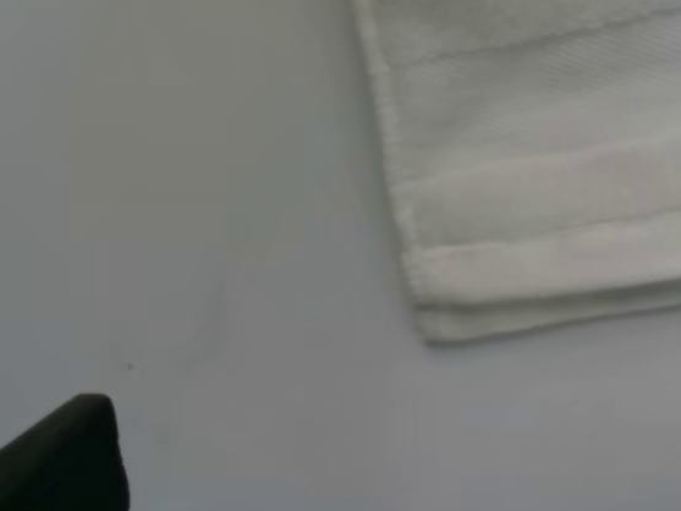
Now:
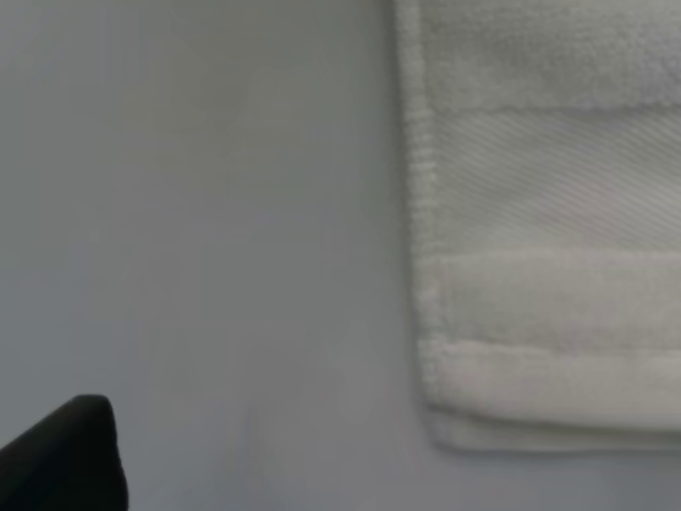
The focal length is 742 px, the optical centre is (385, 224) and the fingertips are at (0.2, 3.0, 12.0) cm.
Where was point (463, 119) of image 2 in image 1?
[412, 68]
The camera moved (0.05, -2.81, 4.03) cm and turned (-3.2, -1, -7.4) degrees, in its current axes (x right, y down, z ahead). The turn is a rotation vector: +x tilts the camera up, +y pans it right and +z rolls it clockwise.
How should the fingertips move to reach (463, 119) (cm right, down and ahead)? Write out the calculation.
In image 1: (412, 68)
Lens distortion: small
Corrected for the turn = (412, 68) rotated by (3.2, 1, 7.4) degrees = (448, 30)
Parallax in y = 30 − 119 = -89 px
Pixels from centre = 30 − 224 = -194 px
Depth = (focal length × move down − pixels from centre × move ahead) ÷ parallax = (742 × (-2.81) − (-194) × 4.03) ÷ (-89) = (-2085.02 − (-781.82)) ÷ (-89) = -1303.2 ÷ (-89) = 14.6 cm
Right of the camera = (x − centre x) × depth ÷ focal length = (463 − 385) × 14.6 ÷ 742 = 1.5 cm
Down from the camera = (y − centre y) × depth ÷ focal length = (119 − 224) × 14.6 ÷ 742 = -2.1 cm
Offset = (right, down, depth) − fingertips = (1.5, -2.1, 14.6) − (0.2, 3.0, 12.0) = (1.3, -5.1, 2.6) cm
Between the fingers? no
